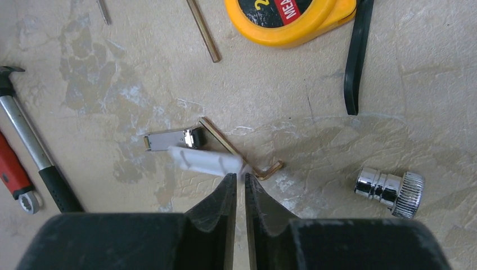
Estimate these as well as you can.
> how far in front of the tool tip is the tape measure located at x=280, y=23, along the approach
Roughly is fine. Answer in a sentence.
Ignoring sideways offset, the tape measure located at x=280, y=23 is ahead of the fingertips along the gripper's pointing direction by 0.03 meters.
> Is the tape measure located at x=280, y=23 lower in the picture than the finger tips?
No.
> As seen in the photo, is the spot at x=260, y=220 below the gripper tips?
Yes.
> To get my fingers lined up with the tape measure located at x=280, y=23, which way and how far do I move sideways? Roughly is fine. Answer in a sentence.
The left/right gap between the gripper fingers and the tape measure located at x=280, y=23 measures 0.02 meters to the right.
